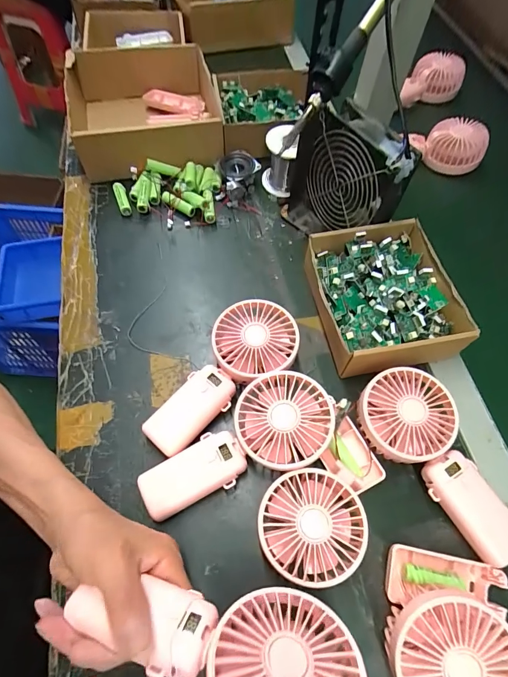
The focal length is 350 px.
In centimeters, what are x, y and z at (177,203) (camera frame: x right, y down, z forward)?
(-10.3, -17.8, 49.6)

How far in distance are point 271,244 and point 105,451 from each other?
0.323 metres

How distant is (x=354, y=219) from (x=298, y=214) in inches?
3.45

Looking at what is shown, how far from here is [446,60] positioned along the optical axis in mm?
661

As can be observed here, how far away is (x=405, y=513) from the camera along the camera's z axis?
326 millimetres

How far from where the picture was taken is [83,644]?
0.664 ft

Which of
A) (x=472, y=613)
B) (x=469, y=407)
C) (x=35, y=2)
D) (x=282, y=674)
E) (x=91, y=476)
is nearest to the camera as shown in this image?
(x=282, y=674)

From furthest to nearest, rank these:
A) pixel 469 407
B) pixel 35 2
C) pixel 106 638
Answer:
pixel 35 2 → pixel 469 407 → pixel 106 638

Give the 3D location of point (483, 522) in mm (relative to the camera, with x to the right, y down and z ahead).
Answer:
(197, 159, 291)

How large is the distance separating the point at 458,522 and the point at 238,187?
469 millimetres

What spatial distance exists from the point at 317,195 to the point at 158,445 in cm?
36.2

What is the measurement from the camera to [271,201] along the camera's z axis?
0.525 metres

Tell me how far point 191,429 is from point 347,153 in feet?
1.128

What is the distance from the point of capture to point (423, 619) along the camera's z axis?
9.35 inches

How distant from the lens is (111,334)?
0.407 m

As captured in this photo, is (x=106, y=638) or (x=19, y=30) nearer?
(x=106, y=638)

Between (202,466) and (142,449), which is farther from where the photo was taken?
(142,449)

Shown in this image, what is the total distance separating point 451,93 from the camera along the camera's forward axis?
26.45 inches

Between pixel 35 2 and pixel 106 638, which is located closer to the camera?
pixel 106 638

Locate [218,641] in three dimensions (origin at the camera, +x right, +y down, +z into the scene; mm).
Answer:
(-21, 179, 193)

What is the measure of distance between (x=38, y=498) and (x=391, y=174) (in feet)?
1.443

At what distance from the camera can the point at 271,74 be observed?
59.9cm

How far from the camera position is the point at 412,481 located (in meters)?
0.333
